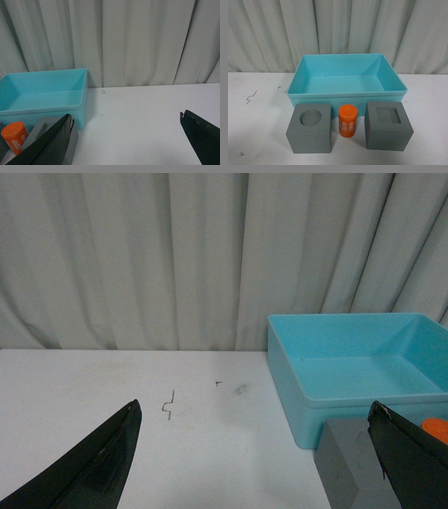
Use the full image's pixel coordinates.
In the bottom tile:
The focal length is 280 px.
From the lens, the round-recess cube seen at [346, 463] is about 28.3cm away.
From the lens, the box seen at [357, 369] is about 55.5cm away.
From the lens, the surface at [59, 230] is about 45.2cm away.
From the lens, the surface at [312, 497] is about 33.5cm away.
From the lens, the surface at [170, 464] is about 37.2cm away.
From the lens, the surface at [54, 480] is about 6.4cm away.
